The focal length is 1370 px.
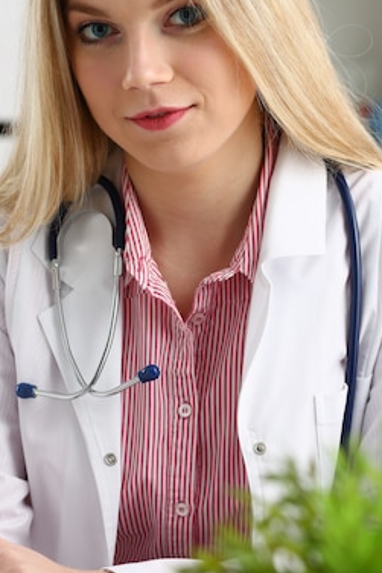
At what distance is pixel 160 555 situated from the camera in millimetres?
1396

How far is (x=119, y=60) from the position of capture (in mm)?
1396

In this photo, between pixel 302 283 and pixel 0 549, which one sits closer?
pixel 0 549

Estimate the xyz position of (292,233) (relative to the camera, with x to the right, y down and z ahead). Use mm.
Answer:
(106, -56, 1426)

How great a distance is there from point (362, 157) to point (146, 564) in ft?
1.83

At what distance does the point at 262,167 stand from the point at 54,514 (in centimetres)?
44

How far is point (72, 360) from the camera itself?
4.60ft

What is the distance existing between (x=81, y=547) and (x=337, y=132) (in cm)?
53

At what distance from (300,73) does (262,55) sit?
0.07 meters

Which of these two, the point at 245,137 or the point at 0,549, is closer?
the point at 0,549

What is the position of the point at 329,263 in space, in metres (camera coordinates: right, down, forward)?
(0.15, -0.02, 1.43)

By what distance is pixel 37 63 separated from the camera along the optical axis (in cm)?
148

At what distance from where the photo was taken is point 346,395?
140cm

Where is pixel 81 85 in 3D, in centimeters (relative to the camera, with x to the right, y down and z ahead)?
(-12, -21, 147)

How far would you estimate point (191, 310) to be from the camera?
145 cm

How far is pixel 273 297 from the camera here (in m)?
1.41

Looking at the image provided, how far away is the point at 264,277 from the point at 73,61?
31 cm

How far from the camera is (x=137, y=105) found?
1.38m

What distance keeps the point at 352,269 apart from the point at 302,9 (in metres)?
0.29

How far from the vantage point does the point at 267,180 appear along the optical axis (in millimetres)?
1500
